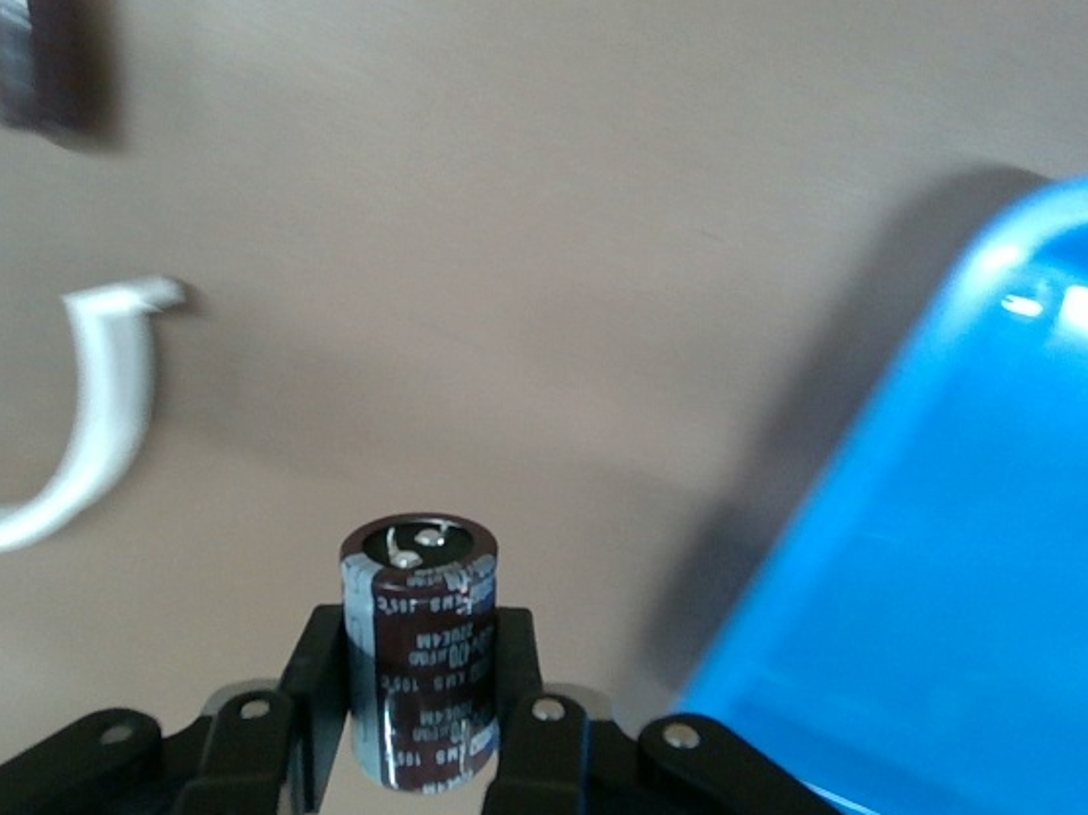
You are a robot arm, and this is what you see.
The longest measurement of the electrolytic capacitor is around 5.2 cm.
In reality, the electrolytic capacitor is 2.7 cm wide.
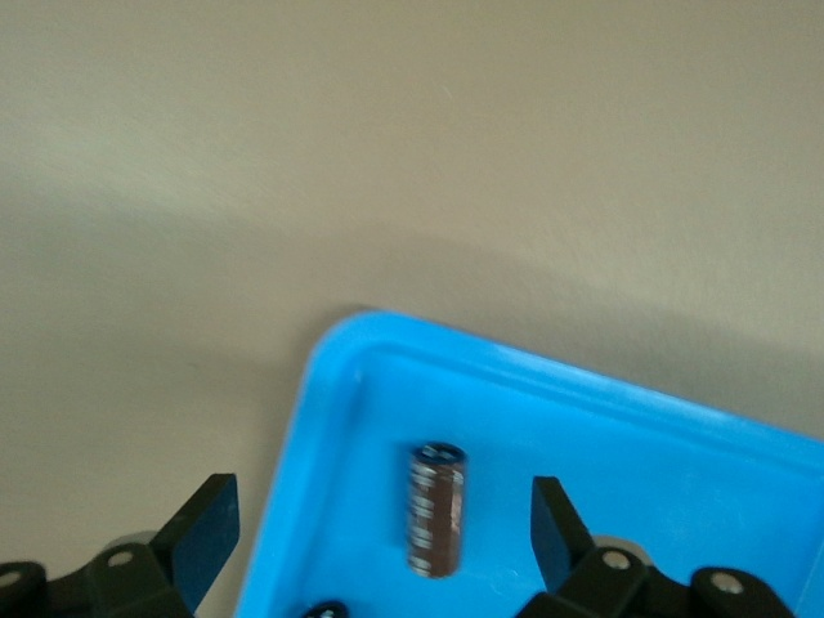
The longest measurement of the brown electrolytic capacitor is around 6.8 cm.
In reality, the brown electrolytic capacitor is 2.8 cm wide.
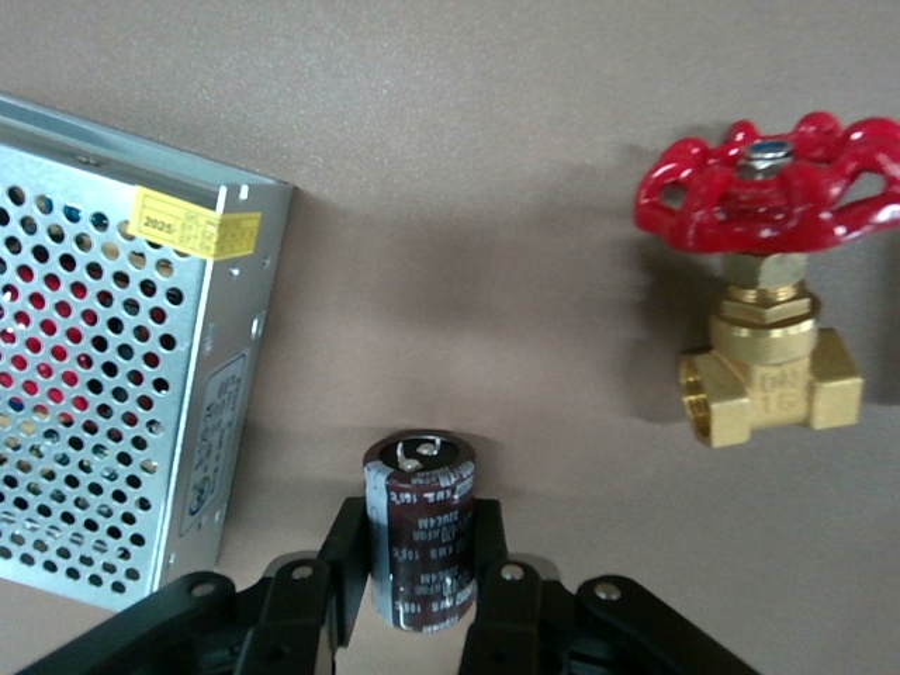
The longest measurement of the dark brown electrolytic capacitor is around 5.3 cm.
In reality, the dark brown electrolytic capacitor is 2.7 cm wide.
